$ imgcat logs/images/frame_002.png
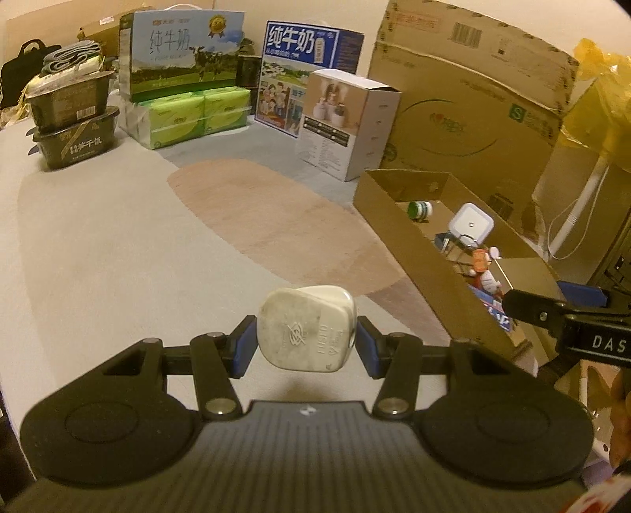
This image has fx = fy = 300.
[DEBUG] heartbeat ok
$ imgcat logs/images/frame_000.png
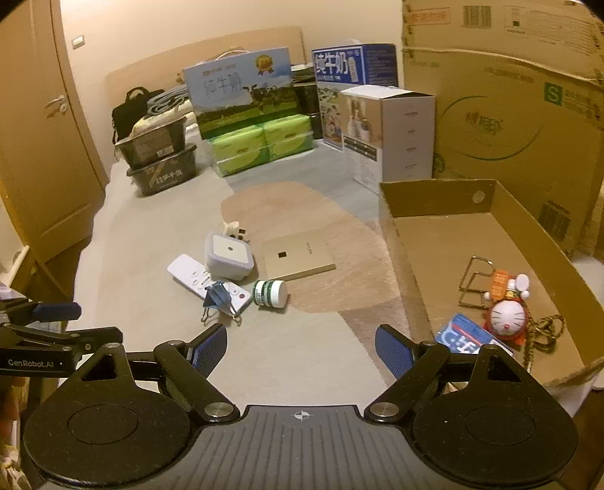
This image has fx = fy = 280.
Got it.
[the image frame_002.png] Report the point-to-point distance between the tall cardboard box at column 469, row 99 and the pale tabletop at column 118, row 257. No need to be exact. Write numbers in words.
Twenty-four inches.

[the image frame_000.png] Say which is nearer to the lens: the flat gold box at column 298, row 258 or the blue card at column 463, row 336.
The blue card.

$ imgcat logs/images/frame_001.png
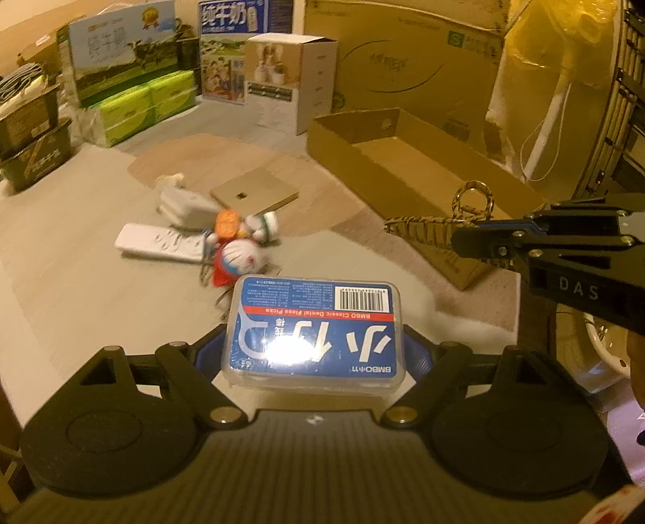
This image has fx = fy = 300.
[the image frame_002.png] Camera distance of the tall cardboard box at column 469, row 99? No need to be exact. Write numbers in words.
Seventeen inches.

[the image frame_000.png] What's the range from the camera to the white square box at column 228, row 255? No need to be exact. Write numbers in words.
Fourteen inches.

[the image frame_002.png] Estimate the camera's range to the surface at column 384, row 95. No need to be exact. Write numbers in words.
Eighteen inches.

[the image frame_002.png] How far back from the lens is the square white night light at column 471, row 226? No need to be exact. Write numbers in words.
Seventeen inches.

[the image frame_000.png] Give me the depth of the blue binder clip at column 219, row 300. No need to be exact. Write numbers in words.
Twelve inches.

